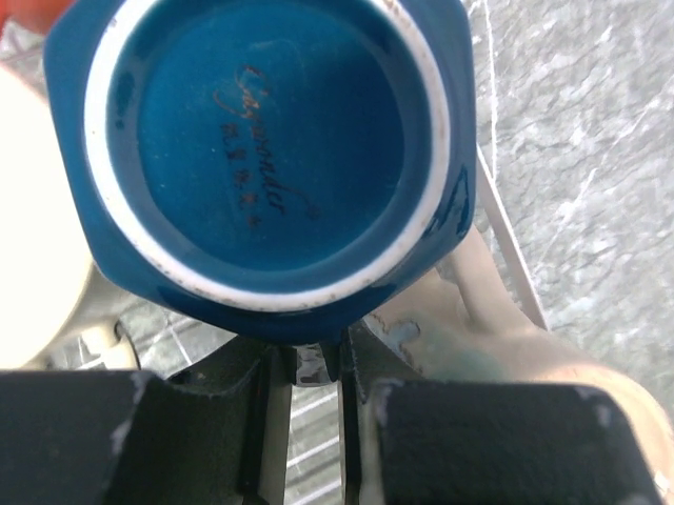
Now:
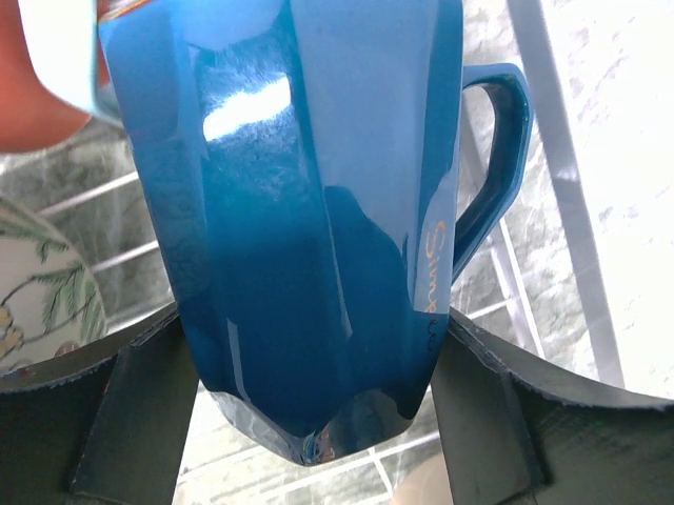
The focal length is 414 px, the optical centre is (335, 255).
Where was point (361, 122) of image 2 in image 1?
out of view
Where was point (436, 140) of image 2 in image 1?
out of view
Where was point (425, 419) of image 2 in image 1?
hidden
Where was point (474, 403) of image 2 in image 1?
on the gripper
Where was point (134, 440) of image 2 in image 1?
on the gripper
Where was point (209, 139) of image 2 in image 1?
out of view
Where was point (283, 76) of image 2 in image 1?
out of view
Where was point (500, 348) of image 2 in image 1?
on the gripper
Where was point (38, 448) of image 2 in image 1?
on the gripper
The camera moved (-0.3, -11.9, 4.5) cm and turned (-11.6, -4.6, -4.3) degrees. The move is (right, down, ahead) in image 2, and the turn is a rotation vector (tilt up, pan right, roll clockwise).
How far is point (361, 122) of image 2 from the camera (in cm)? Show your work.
Match in image 1: out of view, so can't triangulate
Estimated depth ≈ 8.2 cm
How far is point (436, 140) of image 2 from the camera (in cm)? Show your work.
Match in image 1: out of view, so can't triangulate
Estimated depth ≈ 8.8 cm
